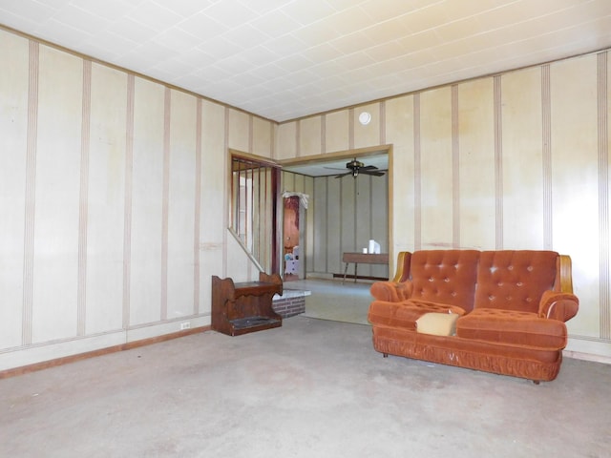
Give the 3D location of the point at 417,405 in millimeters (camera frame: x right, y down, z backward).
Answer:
(744, 1174, -2477)

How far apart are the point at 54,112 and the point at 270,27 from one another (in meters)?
2.08

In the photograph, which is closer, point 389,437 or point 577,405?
point 389,437

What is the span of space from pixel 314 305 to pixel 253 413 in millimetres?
3940

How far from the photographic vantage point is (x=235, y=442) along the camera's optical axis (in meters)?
2.03

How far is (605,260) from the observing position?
11.3ft

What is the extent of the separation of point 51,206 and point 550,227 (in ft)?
15.5

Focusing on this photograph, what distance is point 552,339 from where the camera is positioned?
2684 millimetres

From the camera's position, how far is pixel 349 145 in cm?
503

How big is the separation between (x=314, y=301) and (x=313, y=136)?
2900 mm

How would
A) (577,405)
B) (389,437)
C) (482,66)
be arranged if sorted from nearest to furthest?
(389,437) < (577,405) < (482,66)

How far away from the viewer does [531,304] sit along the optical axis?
3311mm

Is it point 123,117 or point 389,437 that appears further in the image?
point 123,117

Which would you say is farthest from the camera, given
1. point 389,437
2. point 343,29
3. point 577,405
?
point 343,29

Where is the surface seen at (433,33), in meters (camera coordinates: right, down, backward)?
(1.11, -1.69, -3.23)

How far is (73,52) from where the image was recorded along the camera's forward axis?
3.49 meters

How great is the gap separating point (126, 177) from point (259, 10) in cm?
216

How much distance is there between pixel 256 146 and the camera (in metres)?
5.41

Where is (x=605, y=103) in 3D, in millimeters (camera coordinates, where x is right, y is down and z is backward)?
(2797, -1169, -3479)

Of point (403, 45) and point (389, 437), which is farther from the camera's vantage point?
point (403, 45)

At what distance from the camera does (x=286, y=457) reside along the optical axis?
188cm

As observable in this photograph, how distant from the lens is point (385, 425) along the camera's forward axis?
7.27 feet

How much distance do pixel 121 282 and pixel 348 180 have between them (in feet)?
23.5
